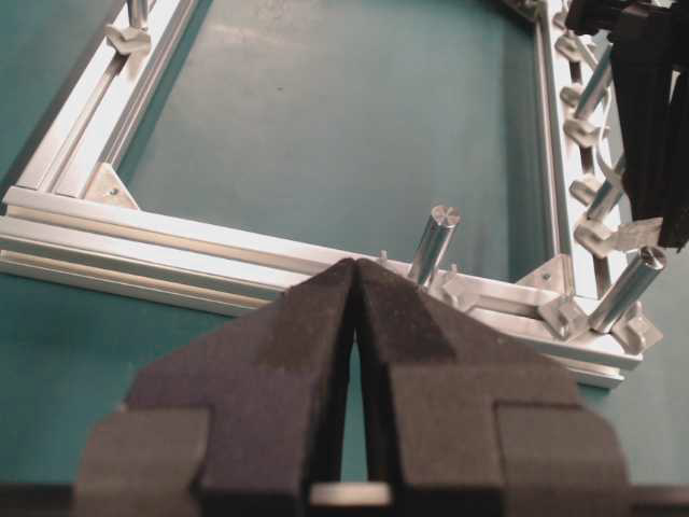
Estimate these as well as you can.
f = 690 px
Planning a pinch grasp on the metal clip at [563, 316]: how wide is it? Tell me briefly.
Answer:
The metal clip at [563, 316] is approximately 1.6cm in width.
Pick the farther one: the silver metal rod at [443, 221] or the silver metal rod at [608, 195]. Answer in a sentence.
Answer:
From the camera's viewpoint, the farther of the silver metal rod at [443, 221] and the silver metal rod at [608, 195] is the silver metal rod at [608, 195].
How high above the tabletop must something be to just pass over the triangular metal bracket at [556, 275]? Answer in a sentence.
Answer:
Measured up from the tabletop, the highest point of the triangular metal bracket at [556, 275] is at 2.1cm.
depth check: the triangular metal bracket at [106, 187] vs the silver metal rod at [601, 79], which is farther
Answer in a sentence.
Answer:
For the triangular metal bracket at [106, 187] versus the silver metal rod at [601, 79], the deeper object is the silver metal rod.
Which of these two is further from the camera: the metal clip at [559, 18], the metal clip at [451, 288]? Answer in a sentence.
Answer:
Of the metal clip at [559, 18] and the metal clip at [451, 288], the more remote from the camera is the metal clip at [559, 18].
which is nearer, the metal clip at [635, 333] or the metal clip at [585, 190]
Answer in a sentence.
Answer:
Of the metal clip at [635, 333] and the metal clip at [585, 190], the one in front from the camera's view is the metal clip at [635, 333].
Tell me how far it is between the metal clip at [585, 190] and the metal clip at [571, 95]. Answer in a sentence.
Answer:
The actual distance between the metal clip at [585, 190] and the metal clip at [571, 95] is close to 8.2cm.
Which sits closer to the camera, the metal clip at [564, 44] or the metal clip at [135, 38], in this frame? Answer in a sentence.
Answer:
Comparing the metal clip at [564, 44] with the metal clip at [135, 38], the nearer to the camera is the metal clip at [135, 38].
